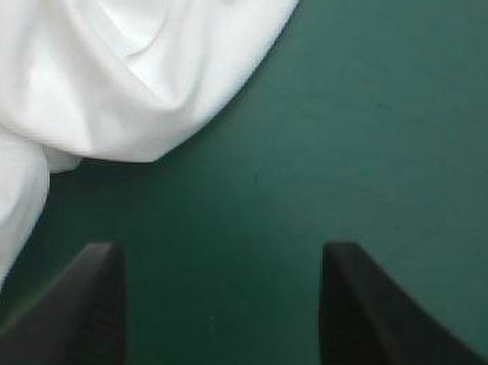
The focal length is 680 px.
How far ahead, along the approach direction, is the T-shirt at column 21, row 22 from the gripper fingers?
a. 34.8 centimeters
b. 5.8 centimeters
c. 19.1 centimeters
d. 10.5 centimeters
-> c.
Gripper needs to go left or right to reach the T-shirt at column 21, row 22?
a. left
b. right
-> a.
